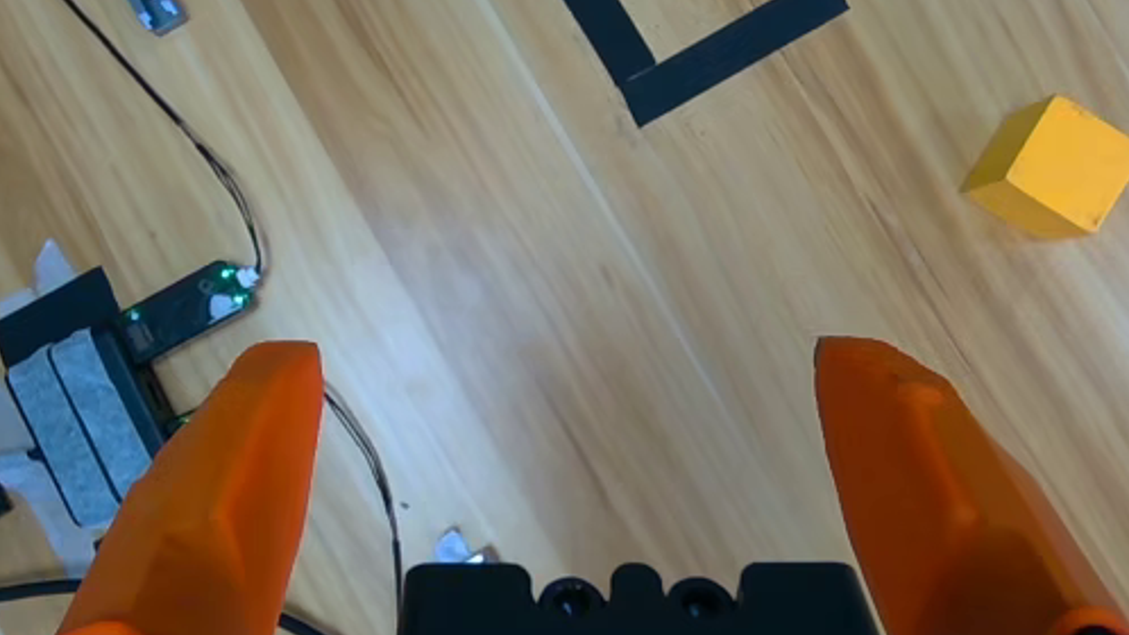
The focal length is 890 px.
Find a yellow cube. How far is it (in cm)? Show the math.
Position in the image: (1057, 166)
Endpoints: (997, 134), (1112, 207)
Size in pixels = √((1112 - 997)² + (207 - 134)²) = 136 px
Real size ≈ 5.0 cm
Depth = focal length × real size / size in pixels = 890 × 5.0 / 136 = 32.7 cm
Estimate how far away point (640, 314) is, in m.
0.372
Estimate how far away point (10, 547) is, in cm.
37.6
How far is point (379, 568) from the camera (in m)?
0.373
